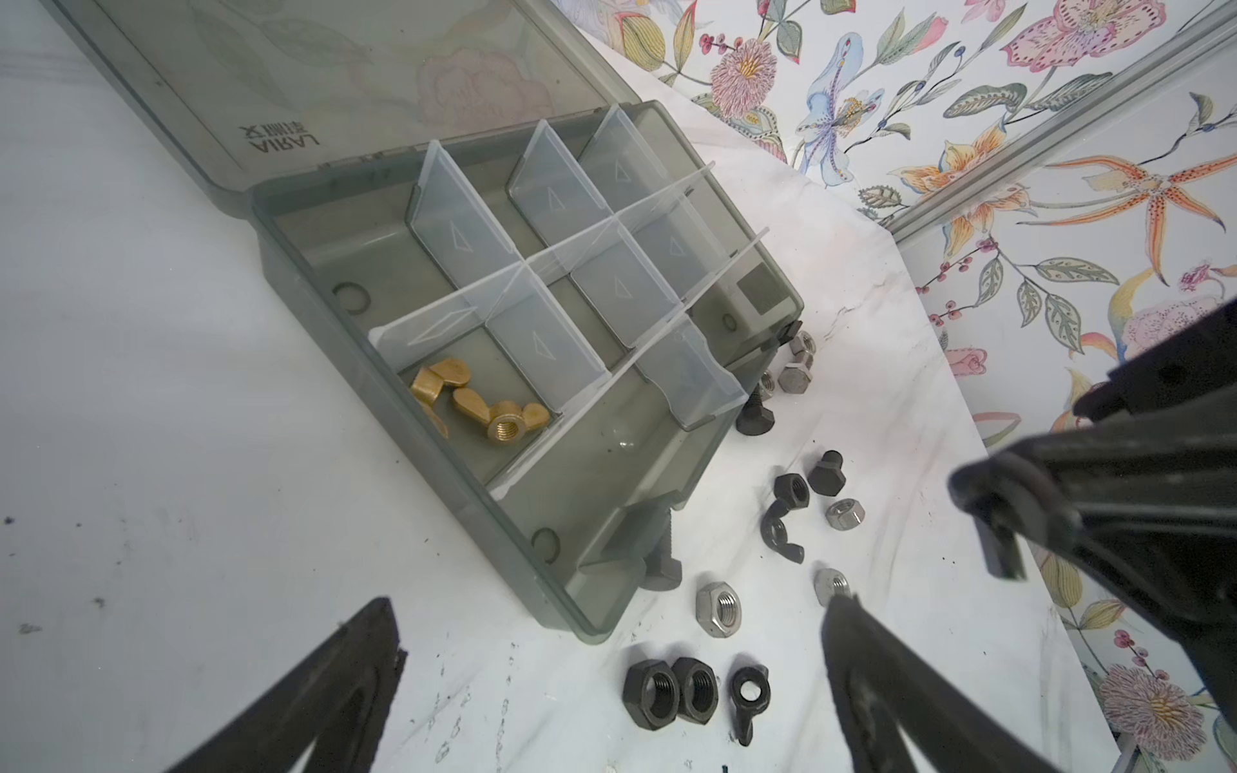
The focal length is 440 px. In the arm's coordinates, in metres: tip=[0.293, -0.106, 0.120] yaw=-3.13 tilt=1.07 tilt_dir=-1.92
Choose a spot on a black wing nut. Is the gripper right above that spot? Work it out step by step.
Black wing nut: pixel (780, 529)
Going straight down, the gripper lands at: (456, 629)
Gap right in the image ≈ 0.213 m
Gap up in the image ≈ 0.056 m
Image right, in the arm's axes = (cos(yaw), sin(yaw)) = (cos(-3.13), sin(-3.13)) = (-1.000, -0.012)
Image up, in the arm's axes = (-sin(yaw), cos(yaw)) = (0.012, -1.000)
Move = gap right × image right + gap up × image up = 0.213 × (-1.000, -0.012) + 0.056 × (0.012, -1.000) = (-0.212, -0.059) m
Goal = tip + move = (0.293, -0.106) + (-0.212, -0.059) = (0.081, -0.165) m
Length of the move = √((-0.212)² + (-0.059)²) = 0.220 m
Lined up (within 0.02 m)? 0.220 ≥ 0.02, so no
